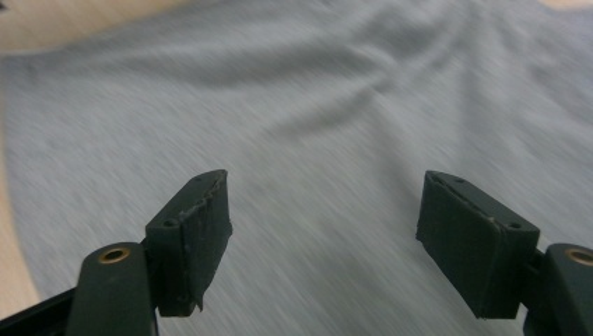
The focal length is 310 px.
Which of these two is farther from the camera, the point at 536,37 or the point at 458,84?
the point at 536,37

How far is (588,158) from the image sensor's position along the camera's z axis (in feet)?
0.529

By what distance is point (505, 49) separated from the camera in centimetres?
21.9

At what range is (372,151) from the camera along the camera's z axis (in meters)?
0.170

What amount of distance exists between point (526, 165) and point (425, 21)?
0.484ft

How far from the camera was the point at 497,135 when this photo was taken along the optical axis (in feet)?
0.570

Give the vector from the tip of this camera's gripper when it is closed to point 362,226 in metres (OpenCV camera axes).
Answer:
(0.023, 0.021, 0.030)

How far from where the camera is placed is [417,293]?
123mm

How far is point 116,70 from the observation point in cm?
23.5

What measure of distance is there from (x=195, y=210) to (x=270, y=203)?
8.3 centimetres

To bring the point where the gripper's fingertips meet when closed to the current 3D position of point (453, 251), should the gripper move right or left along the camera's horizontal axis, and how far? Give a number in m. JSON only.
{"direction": "right", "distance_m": 0.034}

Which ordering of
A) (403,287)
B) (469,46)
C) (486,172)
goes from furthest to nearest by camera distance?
(469,46)
(486,172)
(403,287)

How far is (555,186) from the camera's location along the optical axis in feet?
0.497

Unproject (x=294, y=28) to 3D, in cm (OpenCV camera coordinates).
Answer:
(-0.1, -11.6, 25.2)

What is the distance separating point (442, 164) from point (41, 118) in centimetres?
26.1

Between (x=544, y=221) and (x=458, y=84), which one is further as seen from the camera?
(x=458, y=84)

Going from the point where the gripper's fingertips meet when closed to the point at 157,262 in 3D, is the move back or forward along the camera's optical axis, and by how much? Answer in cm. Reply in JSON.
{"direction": "back", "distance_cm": 4.6}

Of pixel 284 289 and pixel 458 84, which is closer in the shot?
pixel 284 289

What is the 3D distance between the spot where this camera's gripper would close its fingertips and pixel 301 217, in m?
0.040

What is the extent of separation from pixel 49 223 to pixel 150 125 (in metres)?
0.077

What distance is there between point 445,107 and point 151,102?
0.195m

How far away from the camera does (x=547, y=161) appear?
6.35 inches

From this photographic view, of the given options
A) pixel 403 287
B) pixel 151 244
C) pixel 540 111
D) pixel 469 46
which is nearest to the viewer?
pixel 151 244

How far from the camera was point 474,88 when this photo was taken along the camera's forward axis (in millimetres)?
197

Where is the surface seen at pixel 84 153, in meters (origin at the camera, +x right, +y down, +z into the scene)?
(-0.131, -0.009, 0.187)

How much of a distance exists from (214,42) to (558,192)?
0.814 feet

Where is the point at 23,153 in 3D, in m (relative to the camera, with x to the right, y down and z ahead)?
(-0.173, -0.009, 0.191)
